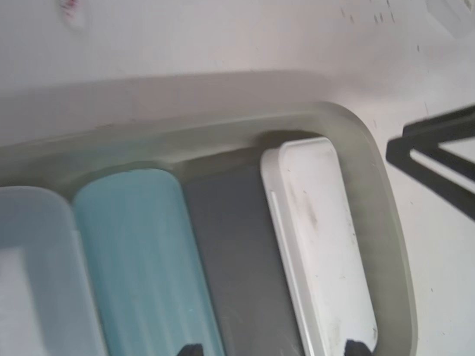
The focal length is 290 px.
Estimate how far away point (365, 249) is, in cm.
28.2
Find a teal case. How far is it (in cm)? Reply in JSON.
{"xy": [130, 207], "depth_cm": 21.4}
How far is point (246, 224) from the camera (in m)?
0.250
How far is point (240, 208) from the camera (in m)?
0.250
